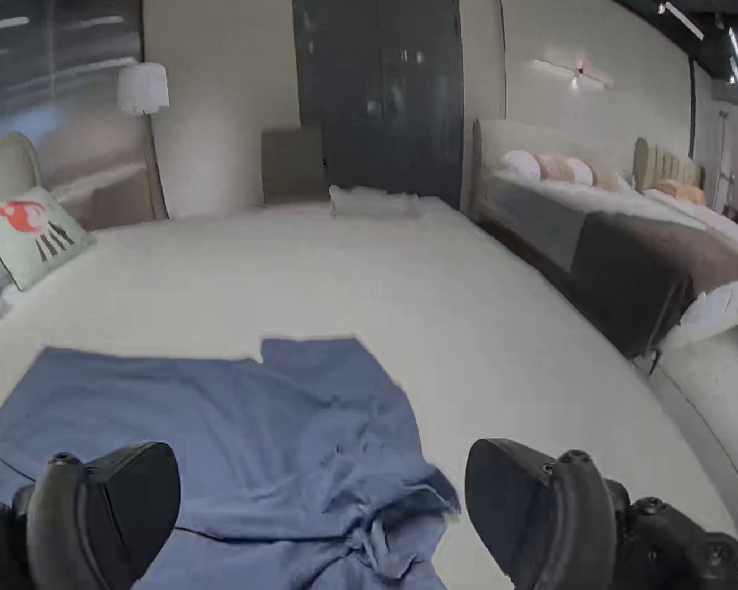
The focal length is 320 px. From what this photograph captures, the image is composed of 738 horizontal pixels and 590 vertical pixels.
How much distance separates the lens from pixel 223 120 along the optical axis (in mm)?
2235

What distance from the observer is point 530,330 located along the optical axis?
0.49 meters

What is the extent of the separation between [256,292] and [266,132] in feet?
5.02

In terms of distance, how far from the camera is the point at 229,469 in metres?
0.26

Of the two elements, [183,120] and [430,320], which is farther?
[183,120]

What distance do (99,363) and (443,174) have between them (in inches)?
116.45

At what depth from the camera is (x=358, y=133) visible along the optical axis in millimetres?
2520

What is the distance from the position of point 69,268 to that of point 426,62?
290.9 centimetres

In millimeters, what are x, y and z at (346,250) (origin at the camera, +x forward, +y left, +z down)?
(774, 55, -110)

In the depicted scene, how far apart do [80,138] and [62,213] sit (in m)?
1.07

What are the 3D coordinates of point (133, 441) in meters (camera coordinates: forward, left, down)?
(0.266, 0.262, 0.169)

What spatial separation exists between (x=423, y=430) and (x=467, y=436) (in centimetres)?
4.9

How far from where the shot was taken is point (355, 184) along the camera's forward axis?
2.74 meters

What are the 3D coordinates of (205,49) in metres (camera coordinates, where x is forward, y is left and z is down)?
(1.902, 1.307, -2.118)

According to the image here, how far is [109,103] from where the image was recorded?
1521 millimetres

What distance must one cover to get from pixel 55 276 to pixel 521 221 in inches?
102.71

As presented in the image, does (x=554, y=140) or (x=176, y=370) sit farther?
(x=554, y=140)

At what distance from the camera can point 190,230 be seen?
982 millimetres

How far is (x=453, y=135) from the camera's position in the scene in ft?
8.61

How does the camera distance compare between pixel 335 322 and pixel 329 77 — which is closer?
pixel 335 322

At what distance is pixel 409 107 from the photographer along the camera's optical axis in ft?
8.06

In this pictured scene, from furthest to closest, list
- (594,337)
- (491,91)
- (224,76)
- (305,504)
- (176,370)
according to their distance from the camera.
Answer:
(491,91)
(224,76)
(594,337)
(176,370)
(305,504)

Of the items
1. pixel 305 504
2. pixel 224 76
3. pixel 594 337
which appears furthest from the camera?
pixel 224 76
